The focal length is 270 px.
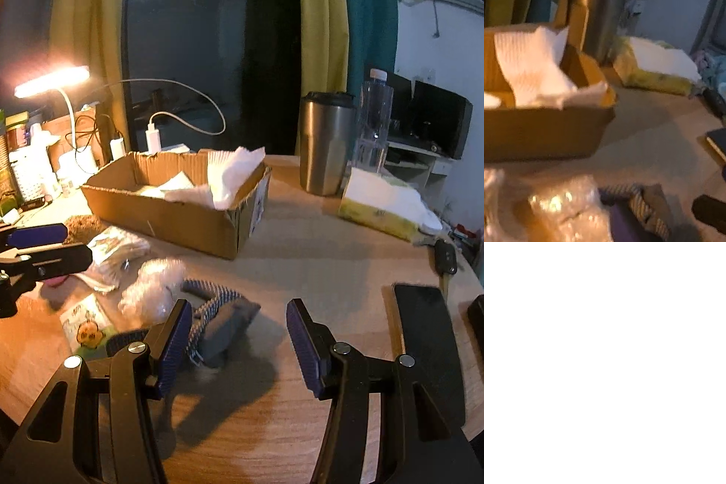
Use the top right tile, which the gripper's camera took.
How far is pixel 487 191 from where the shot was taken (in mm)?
167

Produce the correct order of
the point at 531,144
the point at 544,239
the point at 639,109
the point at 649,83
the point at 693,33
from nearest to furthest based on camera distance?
1. the point at 544,239
2. the point at 531,144
3. the point at 639,109
4. the point at 649,83
5. the point at 693,33

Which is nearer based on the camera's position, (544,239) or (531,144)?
(544,239)

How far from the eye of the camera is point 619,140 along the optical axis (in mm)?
306

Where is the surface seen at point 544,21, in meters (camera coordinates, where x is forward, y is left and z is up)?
(1.061, 0.235, 0.419)

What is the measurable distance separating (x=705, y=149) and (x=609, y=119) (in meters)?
0.177

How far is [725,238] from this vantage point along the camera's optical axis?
0.241 m

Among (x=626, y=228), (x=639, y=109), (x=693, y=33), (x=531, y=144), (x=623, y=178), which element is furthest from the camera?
(x=693, y=33)

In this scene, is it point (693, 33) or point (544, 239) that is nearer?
point (544, 239)

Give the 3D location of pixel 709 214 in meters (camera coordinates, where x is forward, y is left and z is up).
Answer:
(0.157, -0.070, -0.056)

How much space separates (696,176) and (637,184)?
10.0 centimetres

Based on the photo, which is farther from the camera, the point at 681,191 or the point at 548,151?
the point at 681,191

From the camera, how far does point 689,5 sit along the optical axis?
6.159ft

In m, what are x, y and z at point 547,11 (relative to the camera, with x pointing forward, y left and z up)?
(1.043, 0.218, 0.456)

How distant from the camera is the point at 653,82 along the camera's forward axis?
41.1 cm

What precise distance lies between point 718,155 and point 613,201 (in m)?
0.195

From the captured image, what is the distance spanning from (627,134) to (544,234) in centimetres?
16.5

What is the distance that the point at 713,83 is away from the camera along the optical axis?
1360 mm

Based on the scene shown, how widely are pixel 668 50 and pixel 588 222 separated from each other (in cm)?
32.8

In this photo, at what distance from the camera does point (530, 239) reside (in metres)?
0.181

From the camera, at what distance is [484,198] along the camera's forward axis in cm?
16.1

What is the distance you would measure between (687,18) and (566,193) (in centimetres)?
205.6

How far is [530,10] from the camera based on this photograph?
3.196 feet
